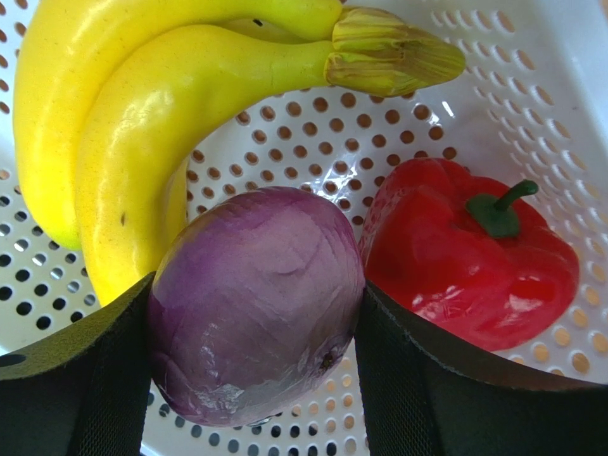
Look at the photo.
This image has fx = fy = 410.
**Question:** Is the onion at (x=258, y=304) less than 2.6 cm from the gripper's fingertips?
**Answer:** no

